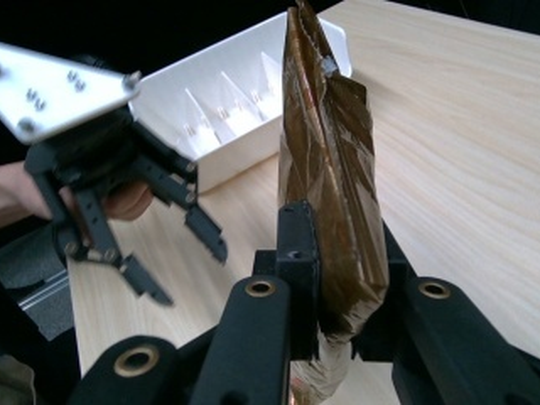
<question>Would the pouch seen at (x=333, y=169) be more than 10 centimetres from the camera in this shot?</question>
<answer>no</answer>
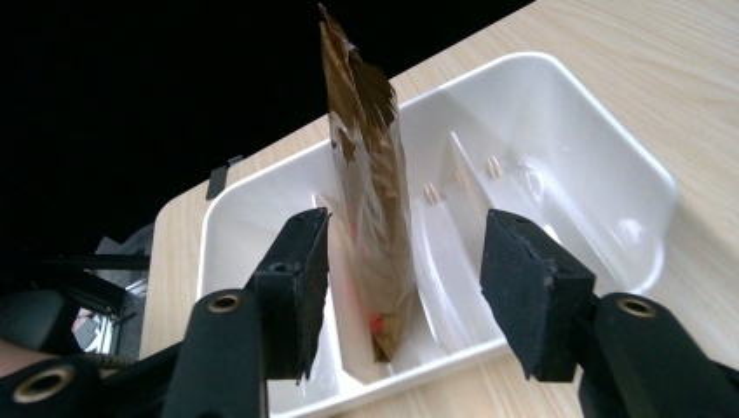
<question>Would the tray seen at (x=600, y=122) be more than 30 centimetres from the camera in this shot?</question>
<answer>no</answer>
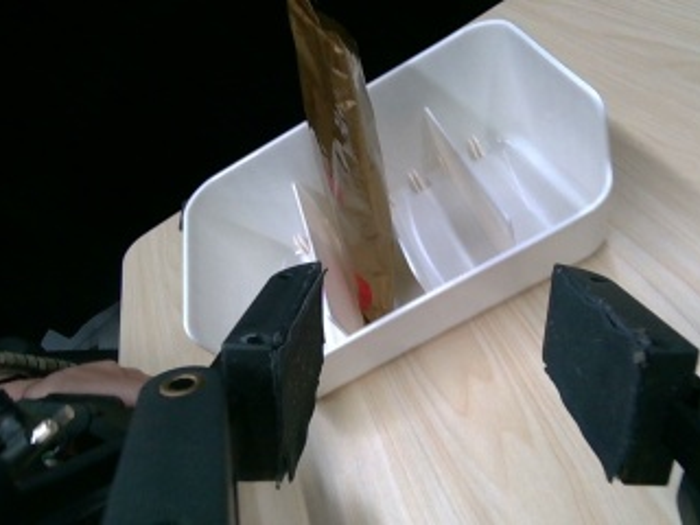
<question>Would the brown packet seen at (x=348, y=178) be more than 9.4 centimetres from the camera in this shot?</question>
<answer>yes</answer>
